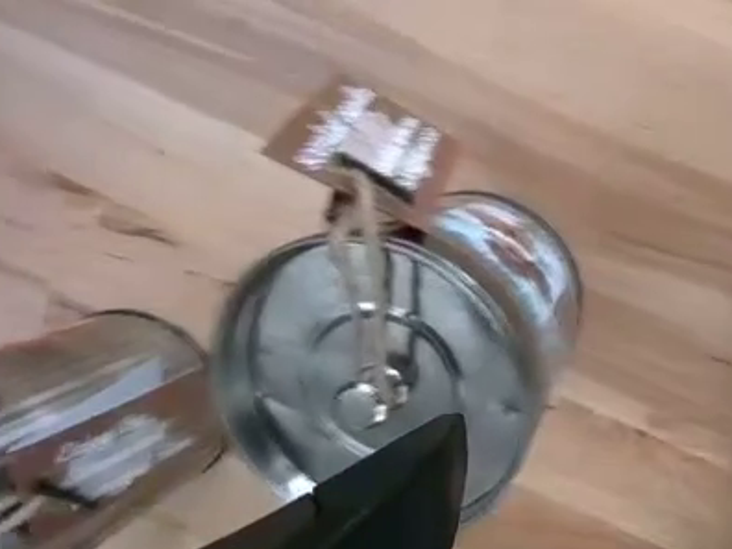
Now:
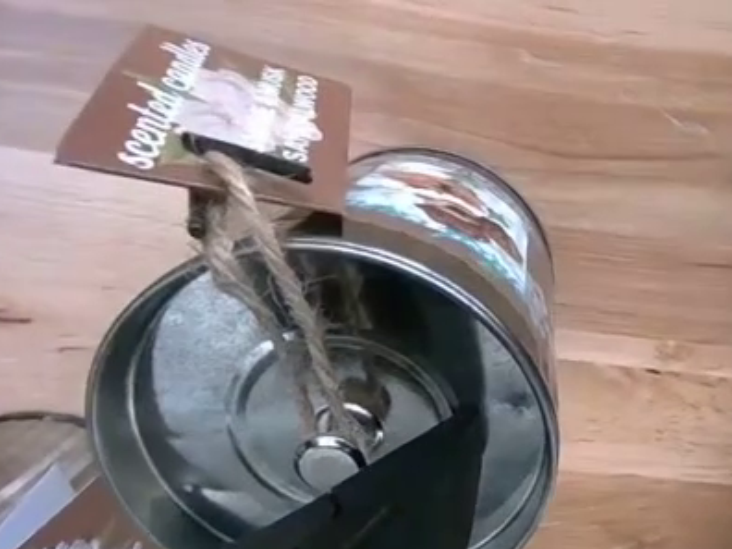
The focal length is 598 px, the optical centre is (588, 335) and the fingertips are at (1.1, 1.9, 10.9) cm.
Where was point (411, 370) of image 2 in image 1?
[440, 357]
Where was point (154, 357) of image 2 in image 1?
[270, 293]
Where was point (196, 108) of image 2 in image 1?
[354, 137]
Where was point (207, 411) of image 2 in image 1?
[292, 341]
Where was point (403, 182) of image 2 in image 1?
[481, 220]
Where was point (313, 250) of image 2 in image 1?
[398, 251]
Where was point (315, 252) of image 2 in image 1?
[399, 252]
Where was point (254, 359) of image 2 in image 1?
[335, 314]
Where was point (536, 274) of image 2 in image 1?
[561, 317]
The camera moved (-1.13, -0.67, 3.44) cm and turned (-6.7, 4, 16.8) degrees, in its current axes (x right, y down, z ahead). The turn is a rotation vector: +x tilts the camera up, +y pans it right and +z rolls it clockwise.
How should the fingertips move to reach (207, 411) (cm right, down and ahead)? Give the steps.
Same point in image 1: (292, 341)
Lens distortion: small
Without the rotation = (292, 341) rotated by (6.7, -4, -16.8) degrees = (244, 366)
Parallax in y = 366 - 411 = -45 px
Pixels from centre = 366 - 335 = 31 px
Depth = (focal length · move down - pixels from centre · move ahead) / parallax = (598 · (-0.67) - 31 · 3.44) / (-45) = (-400.66 - 106.64) / (-45) = -507.3 / (-45) = 11.3 cm
Right of the camera = (x - centre x) · depth / focal length = (207 - 588) · 11.3 / 598 = -7.2 cm
Down from the camera = (y - centre y) · depth / focal length = (411 - 335) · 11.3 / 598 = 1.4 cm
From the fingertips = (right, down, depth) - fingertips = (-7.2, 1.4, 11.3) - (1.1, 1.9, 10.9) = (-8.3, -0.5, 0.4) cm
Would the fingertips close on that exact spot? no
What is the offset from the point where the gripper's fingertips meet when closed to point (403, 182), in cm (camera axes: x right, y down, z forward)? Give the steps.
Same point in image 1: (481, 220)
Lens distortion: small
Without the rotation = (481, 220) rotated by (6.7, -4, -16.8) degrees = (394, 188)
Parallax in x = 394 - 403 = -9 px, too small to triangulate
Depth by eye ≈ 13.2 cm
Right of the camera = (x - centre x) · depth / focal length = (403 - 588) · 13.2 / 598 = -4.1 cm
Down from the camera = (y - centre y) · depth / focal length = (182 - 335) · 13.2 / 598 = -3.4 cm
From the fingertips = (right, down, depth) - fingertips = (-4.1, -3.4, 13.2) - (1.1, 1.9, 10.9) = (-5.2, -5.3, 2.3) cm
Would the fingertips close on that exact spot? no
